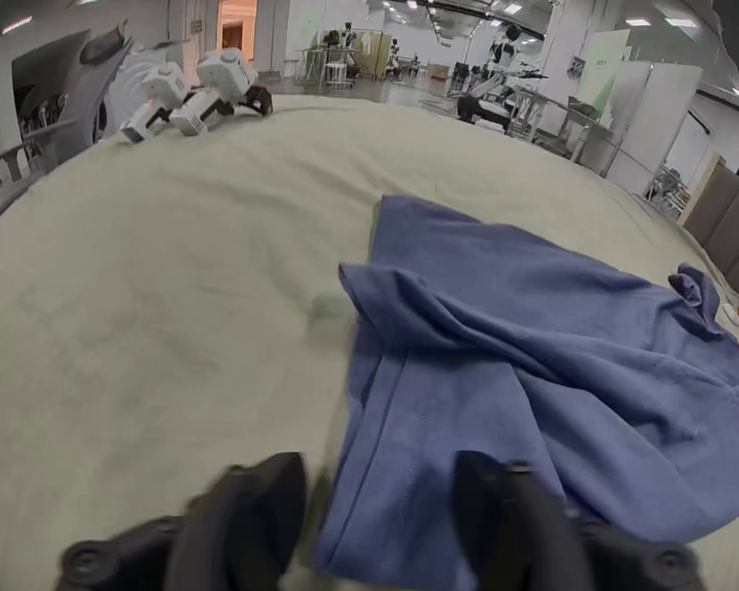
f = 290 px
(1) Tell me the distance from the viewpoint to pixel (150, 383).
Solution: 12.1 cm
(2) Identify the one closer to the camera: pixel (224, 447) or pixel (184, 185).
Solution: pixel (224, 447)
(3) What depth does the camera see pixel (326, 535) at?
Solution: 9.5 cm
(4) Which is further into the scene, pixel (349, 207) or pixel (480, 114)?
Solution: pixel (480, 114)
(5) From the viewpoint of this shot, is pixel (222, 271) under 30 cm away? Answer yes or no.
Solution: yes
